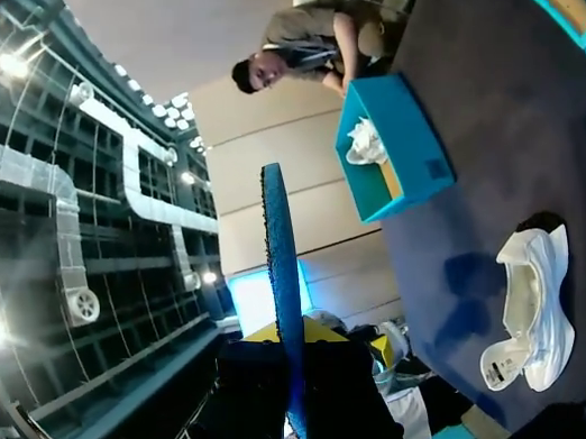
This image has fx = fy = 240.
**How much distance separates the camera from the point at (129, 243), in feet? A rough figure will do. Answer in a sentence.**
The point at (129, 243) has a depth from the camera of 15ft.

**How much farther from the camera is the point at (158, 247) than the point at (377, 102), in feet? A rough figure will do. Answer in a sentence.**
Measured from the camera, the point at (158, 247) sits behind the point at (377, 102) by 16ft.

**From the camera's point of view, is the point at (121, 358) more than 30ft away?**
nope

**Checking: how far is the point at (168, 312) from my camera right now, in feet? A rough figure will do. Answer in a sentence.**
The point at (168, 312) has a depth from the camera of 17ft.

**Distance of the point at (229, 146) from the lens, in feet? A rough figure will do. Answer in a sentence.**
Along the camera's viewing axis, the point at (229, 146) is 8ft out.

